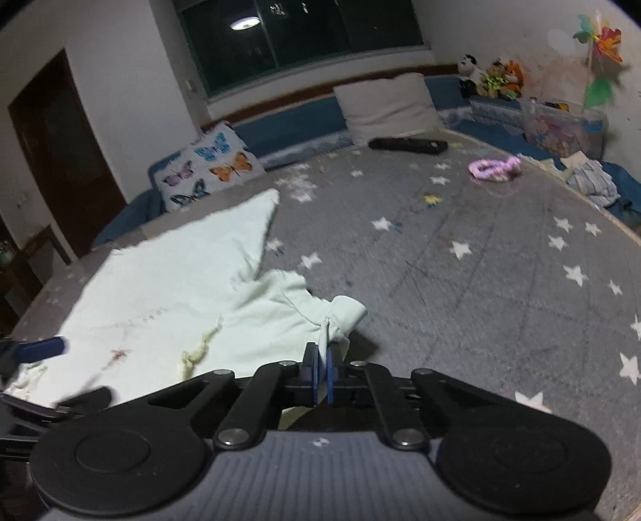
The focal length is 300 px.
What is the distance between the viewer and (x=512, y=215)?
10.31 inches

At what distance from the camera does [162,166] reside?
1.66m

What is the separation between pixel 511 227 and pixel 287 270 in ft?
0.75

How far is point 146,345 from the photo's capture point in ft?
0.86

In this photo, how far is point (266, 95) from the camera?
6.962ft

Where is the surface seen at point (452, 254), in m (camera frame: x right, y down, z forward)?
(0.115, -0.021, 0.243)

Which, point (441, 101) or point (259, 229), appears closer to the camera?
point (259, 229)

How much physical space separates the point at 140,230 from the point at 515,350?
0.72 metres

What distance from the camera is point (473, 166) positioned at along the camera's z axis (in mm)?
355

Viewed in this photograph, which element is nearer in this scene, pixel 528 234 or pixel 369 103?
pixel 528 234

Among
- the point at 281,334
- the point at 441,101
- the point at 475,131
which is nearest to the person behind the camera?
the point at 281,334

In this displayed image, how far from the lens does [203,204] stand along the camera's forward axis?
57.1 cm

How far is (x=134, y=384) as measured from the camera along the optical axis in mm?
219

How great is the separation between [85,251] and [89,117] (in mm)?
1227

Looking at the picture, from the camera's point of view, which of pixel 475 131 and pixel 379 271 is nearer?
pixel 379 271

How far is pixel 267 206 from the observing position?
42.5 centimetres

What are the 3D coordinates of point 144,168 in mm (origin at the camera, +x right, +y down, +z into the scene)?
(-1319, -823, 1831)

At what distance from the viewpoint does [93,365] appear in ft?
0.85

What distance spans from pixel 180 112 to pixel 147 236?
165.4cm

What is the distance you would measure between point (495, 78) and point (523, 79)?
0.706ft

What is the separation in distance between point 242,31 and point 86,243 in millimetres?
2346

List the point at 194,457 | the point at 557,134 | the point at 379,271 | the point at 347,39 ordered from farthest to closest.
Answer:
1. the point at 347,39
2. the point at 557,134
3. the point at 379,271
4. the point at 194,457

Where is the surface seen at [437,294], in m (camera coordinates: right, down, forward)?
(0.088, 0.012, 0.213)
